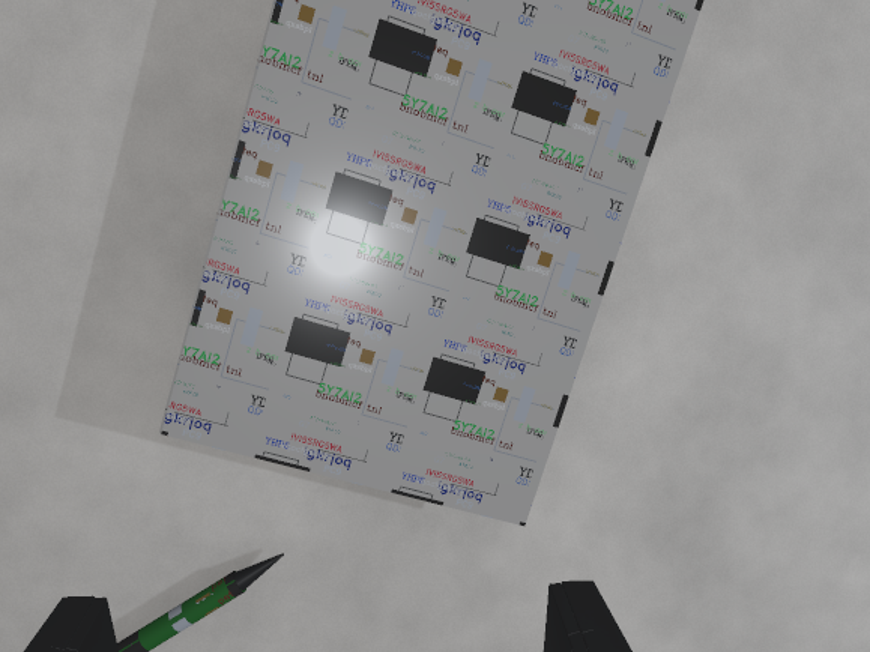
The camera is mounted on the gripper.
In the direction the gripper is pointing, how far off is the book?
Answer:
151 mm
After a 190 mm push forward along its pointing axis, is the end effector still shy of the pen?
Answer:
No
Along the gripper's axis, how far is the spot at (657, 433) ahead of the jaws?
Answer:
163 mm
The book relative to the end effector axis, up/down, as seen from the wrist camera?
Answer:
Up by 39 mm
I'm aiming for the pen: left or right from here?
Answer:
Left
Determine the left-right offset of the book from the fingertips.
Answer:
Right by 25 mm
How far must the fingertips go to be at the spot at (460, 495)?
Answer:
149 mm
